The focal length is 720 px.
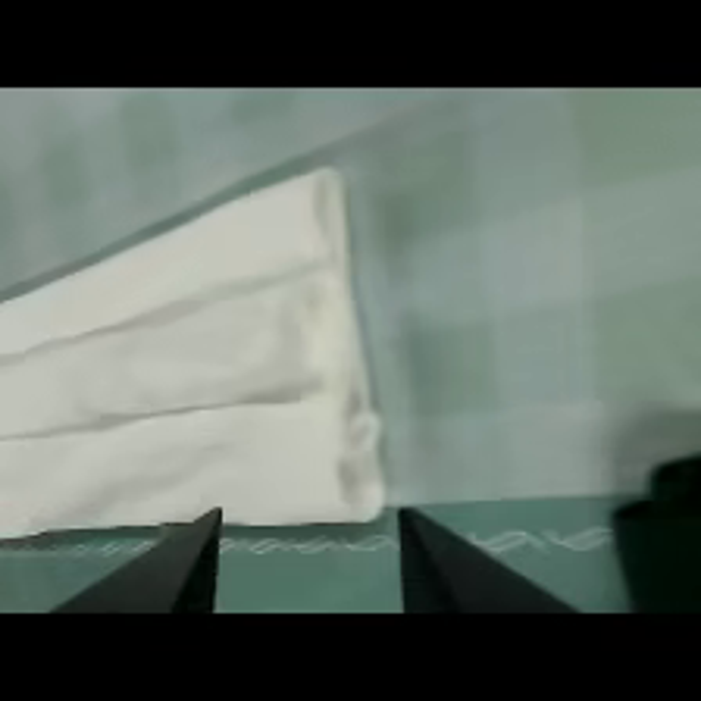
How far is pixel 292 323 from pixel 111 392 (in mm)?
160

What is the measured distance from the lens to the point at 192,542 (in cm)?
16.7

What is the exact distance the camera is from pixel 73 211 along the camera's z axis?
1.454ft

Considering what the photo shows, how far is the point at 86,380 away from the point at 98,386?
0.01 meters

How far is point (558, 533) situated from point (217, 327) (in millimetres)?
204

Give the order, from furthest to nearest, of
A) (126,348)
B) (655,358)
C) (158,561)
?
(126,348) > (655,358) > (158,561)

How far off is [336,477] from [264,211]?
0.453 ft

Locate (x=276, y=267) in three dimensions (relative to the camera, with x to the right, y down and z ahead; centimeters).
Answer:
(-1.4, -6.1, 35.8)

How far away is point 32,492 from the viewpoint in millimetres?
537

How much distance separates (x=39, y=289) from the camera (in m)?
0.48

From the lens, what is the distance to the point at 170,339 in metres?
0.42

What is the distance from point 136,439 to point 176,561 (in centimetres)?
31.4

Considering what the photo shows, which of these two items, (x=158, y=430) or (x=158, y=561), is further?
(x=158, y=430)

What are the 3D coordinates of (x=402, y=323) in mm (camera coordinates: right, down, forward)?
(44, -30, 322)

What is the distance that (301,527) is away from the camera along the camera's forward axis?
15.28 inches

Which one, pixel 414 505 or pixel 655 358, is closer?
pixel 655 358

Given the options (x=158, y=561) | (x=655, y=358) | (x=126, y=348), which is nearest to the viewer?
(x=158, y=561)

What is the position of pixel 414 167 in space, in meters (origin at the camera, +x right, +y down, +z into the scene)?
(0.046, -0.093, 0.299)

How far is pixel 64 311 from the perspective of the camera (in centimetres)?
47.3

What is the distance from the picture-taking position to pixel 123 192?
0.41 meters

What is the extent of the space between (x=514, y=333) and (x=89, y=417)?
301 millimetres

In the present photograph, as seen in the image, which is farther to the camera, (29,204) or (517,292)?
(29,204)

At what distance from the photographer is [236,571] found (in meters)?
0.43
